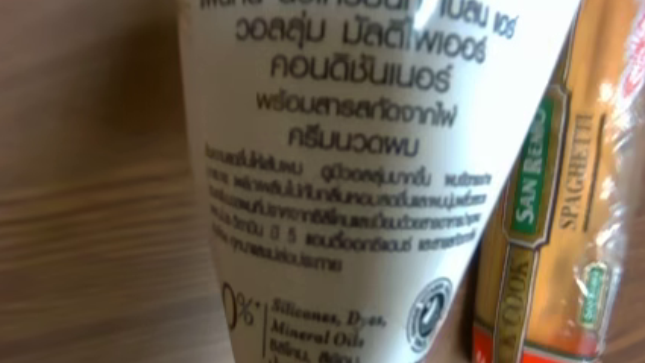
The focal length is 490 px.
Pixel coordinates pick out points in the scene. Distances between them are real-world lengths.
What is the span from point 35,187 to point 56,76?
5.2cm

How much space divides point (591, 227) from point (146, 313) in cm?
22.4

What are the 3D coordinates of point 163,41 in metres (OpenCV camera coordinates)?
(-0.074, -0.064, 0.230)

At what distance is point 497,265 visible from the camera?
0.264 m

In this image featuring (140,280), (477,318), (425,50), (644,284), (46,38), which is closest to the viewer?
(425,50)

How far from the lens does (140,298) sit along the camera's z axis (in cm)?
24.6

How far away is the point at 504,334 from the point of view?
25.7cm

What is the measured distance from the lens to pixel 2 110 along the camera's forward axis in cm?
21.8

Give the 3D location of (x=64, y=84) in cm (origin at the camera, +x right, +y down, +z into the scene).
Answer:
(-11.7, -4.4, 22.3)

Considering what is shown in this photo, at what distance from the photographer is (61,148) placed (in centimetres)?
22.6

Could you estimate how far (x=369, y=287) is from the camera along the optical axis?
0.052 meters

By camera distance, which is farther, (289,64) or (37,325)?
(37,325)

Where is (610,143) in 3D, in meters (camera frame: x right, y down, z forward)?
(0.132, -0.017, 0.230)

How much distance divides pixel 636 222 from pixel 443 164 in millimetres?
321

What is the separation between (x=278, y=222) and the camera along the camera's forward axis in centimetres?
5.3

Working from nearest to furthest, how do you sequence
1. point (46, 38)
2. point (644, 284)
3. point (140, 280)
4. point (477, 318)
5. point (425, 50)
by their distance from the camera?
point (425, 50) → point (46, 38) → point (140, 280) → point (477, 318) → point (644, 284)

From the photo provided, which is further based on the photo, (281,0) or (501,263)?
(501,263)

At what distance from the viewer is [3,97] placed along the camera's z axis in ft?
0.714

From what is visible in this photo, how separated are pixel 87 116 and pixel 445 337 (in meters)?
0.231

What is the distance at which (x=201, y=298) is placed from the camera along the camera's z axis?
0.253 metres

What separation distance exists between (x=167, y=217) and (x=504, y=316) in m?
0.181

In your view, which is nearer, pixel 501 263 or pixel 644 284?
pixel 501 263

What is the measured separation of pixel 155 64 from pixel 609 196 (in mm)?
221
